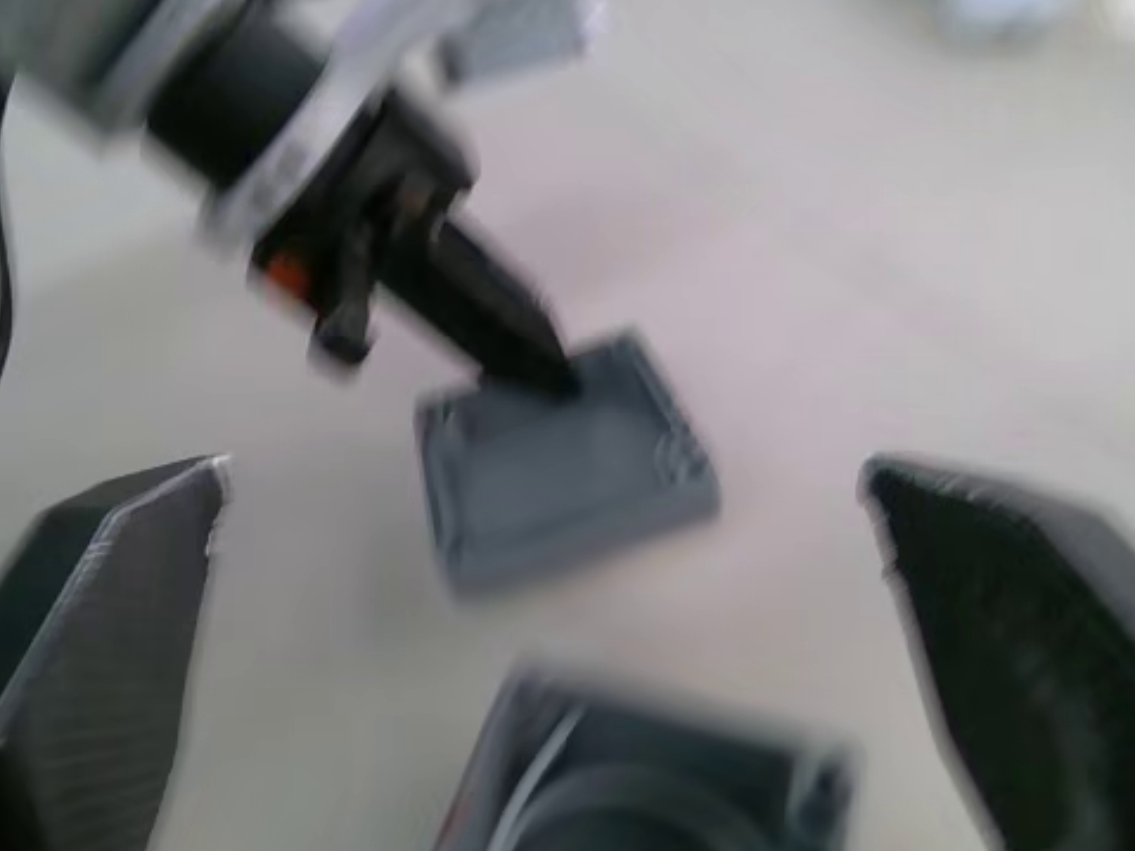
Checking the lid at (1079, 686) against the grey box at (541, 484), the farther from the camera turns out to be the grey box.
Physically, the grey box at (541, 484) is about 7.6 cm in length.
